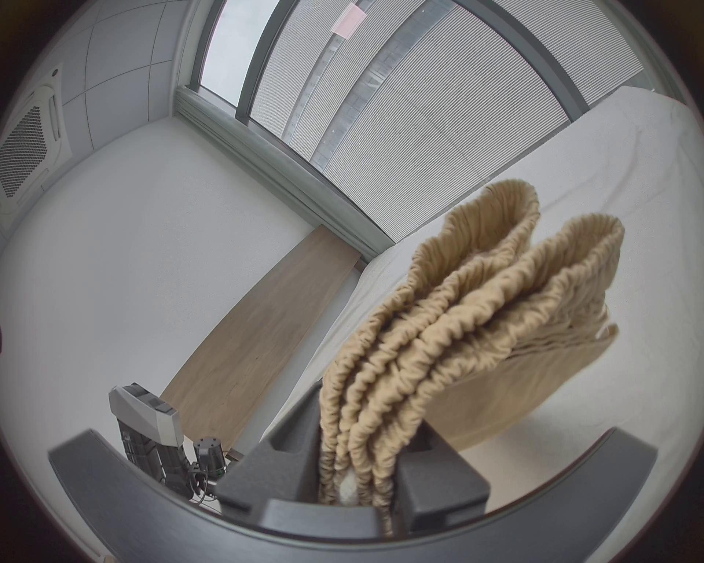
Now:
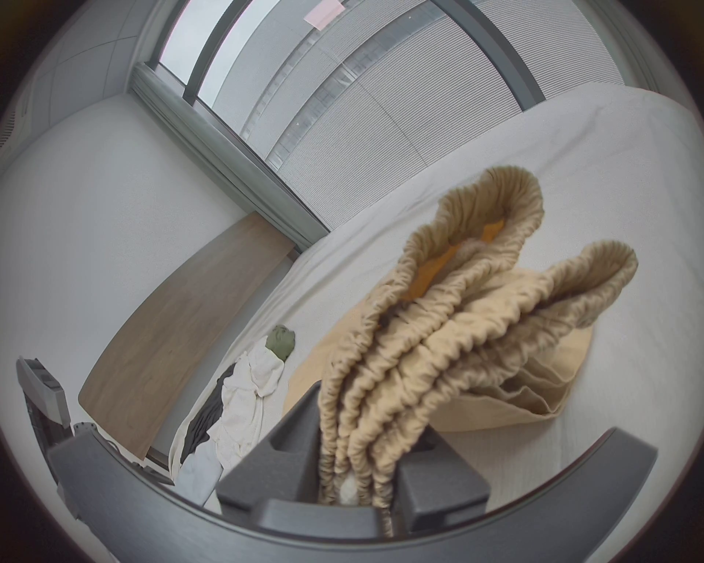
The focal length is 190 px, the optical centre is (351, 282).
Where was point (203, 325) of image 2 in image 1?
[287, 333]
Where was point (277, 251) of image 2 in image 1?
[346, 261]
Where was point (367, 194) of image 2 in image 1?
[431, 205]
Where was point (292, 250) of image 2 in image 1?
[359, 260]
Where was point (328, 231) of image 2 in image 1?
[393, 242]
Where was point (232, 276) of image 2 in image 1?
[309, 287]
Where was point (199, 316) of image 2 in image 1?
[283, 325]
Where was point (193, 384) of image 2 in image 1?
[279, 387]
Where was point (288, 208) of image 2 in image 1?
[355, 220]
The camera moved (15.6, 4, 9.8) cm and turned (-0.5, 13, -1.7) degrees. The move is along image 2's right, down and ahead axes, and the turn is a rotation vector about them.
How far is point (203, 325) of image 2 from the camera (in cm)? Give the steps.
In image 1: (287, 333)
Lens distortion: too large to triangulate
Estimated depth ≈ 75.5 cm
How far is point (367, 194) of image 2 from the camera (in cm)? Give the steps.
In image 1: (431, 205)
Lens distortion: too large to triangulate
Estimated depth ≈ 103.0 cm
